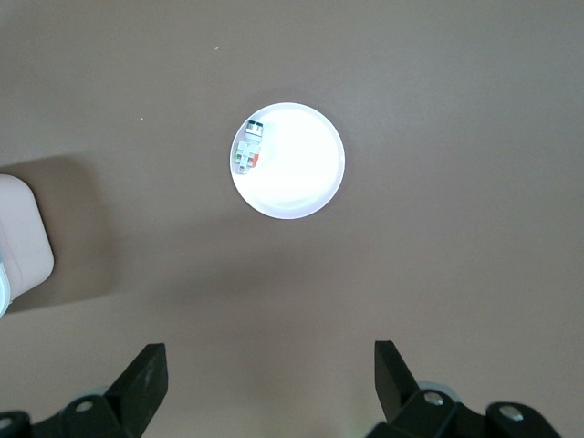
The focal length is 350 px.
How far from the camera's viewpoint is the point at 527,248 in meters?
0.59

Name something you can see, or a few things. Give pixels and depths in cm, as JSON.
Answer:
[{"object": "box", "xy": [23, 241], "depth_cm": 55.0}]

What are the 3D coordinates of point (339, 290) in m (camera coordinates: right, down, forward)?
(0.080, 0.123, 0.618)

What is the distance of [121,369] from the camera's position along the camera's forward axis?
2.164ft

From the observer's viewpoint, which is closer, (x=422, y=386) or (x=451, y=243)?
(x=451, y=243)

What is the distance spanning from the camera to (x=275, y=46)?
555mm

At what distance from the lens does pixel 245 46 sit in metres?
0.56

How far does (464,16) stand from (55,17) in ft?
2.11

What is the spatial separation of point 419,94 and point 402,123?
0.05 metres

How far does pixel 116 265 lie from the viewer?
2.056ft

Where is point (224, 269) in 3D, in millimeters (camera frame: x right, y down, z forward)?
(-121, 86, 619)

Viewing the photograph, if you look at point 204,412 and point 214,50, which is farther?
point 204,412

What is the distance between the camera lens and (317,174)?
0.58 metres

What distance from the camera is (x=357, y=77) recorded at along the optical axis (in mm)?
557

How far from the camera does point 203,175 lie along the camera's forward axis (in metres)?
0.59

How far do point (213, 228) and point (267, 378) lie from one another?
295 millimetres

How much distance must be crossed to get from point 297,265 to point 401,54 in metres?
0.38
